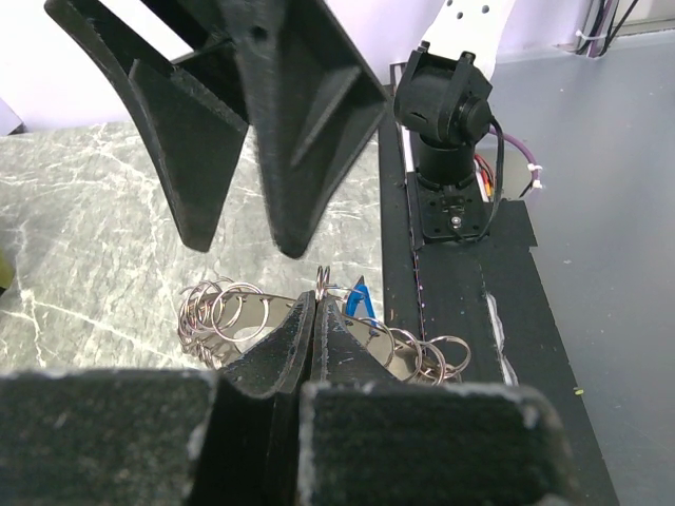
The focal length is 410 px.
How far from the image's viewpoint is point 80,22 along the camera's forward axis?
0.546 ft

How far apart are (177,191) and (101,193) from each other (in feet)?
1.598

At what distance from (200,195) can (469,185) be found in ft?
1.145

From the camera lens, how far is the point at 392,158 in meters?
0.546

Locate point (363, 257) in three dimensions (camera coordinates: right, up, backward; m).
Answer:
(0.029, -0.002, -0.448)

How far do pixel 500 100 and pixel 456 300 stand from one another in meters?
0.342

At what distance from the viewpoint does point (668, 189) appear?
435 millimetres

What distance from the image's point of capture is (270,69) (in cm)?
13.5

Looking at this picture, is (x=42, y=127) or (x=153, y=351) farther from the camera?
(x=42, y=127)

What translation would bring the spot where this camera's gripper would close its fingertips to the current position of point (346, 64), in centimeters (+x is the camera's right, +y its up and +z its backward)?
(1.0, 9.1, -0.9)

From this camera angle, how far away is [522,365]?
345mm

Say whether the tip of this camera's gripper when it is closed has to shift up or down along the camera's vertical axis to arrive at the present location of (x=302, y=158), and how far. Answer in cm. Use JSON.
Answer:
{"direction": "up", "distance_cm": 5.4}

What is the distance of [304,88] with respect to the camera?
0.498 ft

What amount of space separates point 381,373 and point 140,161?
656 mm

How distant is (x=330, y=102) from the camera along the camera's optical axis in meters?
0.160

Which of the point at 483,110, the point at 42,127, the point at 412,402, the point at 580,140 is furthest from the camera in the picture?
the point at 42,127

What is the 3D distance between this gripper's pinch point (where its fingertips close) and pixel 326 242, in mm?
322

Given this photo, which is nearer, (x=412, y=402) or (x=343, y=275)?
(x=412, y=402)

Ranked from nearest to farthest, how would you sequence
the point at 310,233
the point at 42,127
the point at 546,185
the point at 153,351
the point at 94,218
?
the point at 310,233, the point at 153,351, the point at 546,185, the point at 94,218, the point at 42,127

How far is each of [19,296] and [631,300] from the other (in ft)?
2.162

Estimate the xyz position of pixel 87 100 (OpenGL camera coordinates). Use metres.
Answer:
(-0.455, 0.283, -0.747)

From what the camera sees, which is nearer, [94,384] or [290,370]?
[94,384]

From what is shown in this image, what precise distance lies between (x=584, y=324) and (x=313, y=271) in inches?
10.29

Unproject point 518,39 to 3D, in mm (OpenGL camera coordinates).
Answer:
(290, 344, -650)

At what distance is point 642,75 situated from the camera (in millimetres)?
566

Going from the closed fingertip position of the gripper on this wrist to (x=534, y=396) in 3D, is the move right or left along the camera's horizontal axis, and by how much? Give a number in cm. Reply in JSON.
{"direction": "right", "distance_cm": 2.2}

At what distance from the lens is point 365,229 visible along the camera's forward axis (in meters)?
0.473
